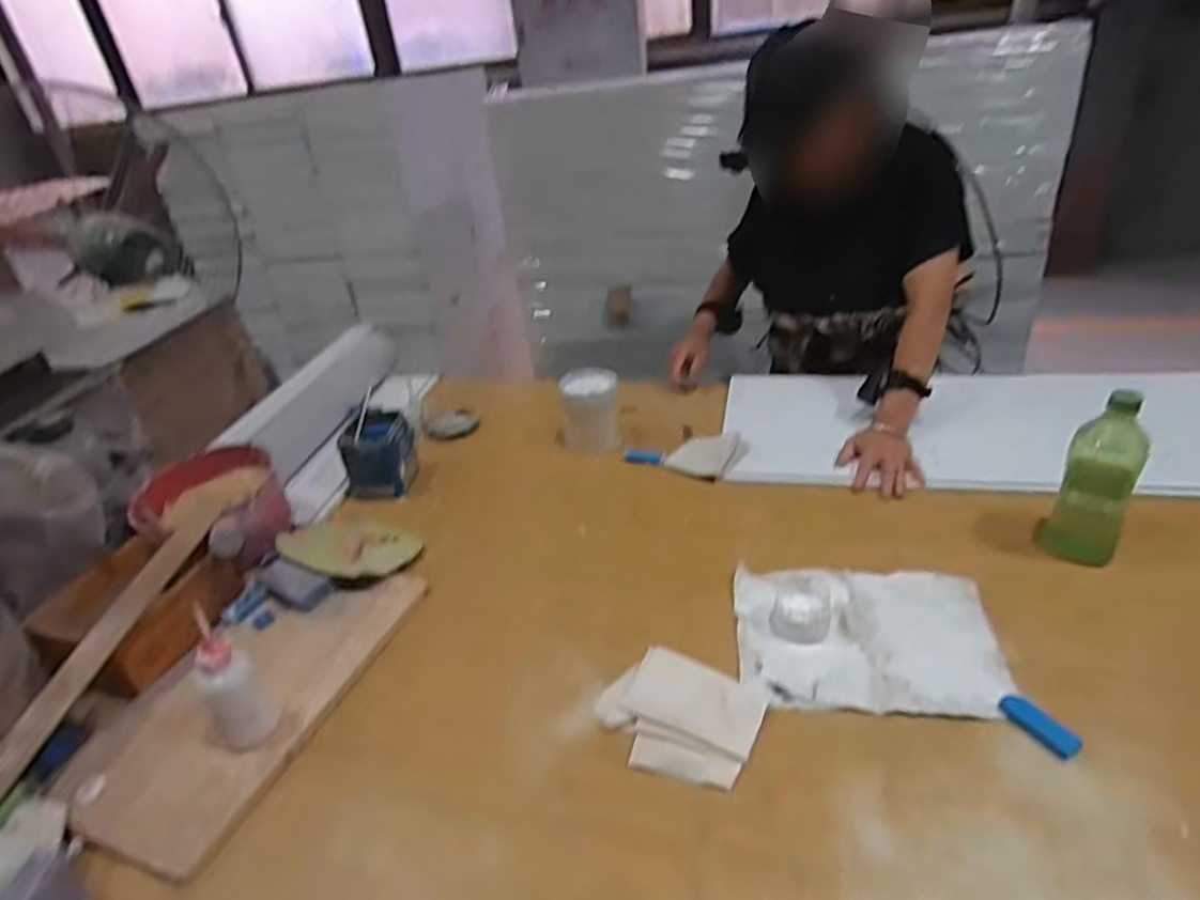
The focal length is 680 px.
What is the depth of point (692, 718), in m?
0.69
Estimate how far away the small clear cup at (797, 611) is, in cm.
79.3
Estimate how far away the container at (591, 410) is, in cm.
117.5
